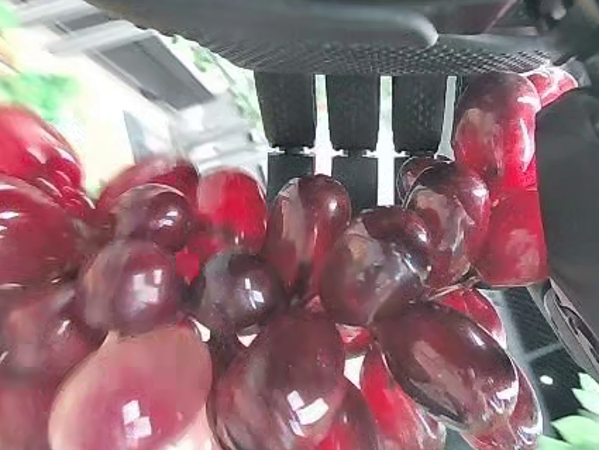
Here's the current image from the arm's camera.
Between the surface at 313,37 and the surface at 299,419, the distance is 3 in.
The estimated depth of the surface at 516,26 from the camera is 2 in.
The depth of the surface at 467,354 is 3 in.
